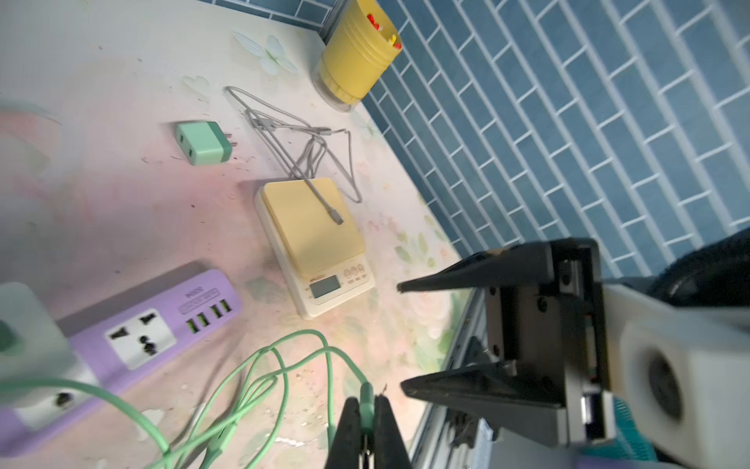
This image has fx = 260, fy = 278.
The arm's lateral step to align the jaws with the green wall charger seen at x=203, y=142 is 18.8 centimetres left.
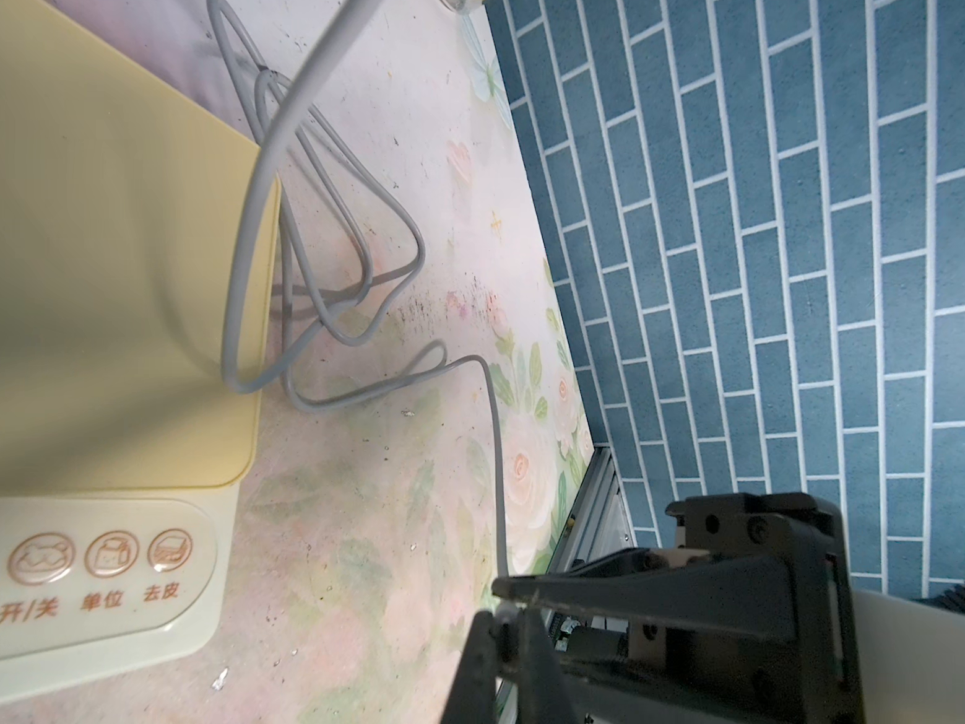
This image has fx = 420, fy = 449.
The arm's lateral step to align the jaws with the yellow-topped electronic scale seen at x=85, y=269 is 12.1 centimetres left.
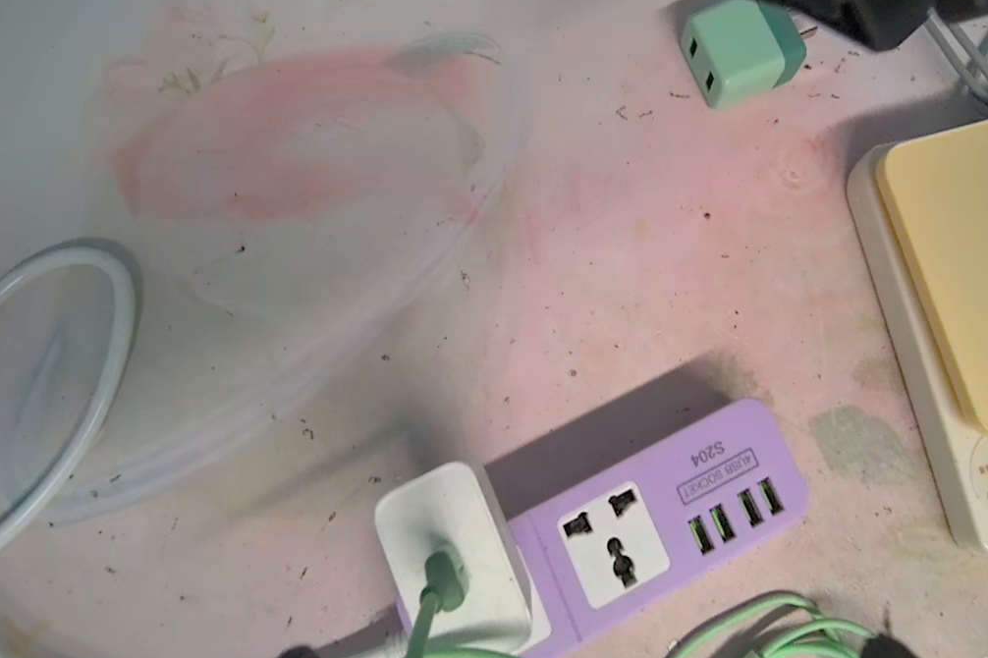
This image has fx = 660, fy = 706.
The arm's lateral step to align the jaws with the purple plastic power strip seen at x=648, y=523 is 2.2 centimetres right.
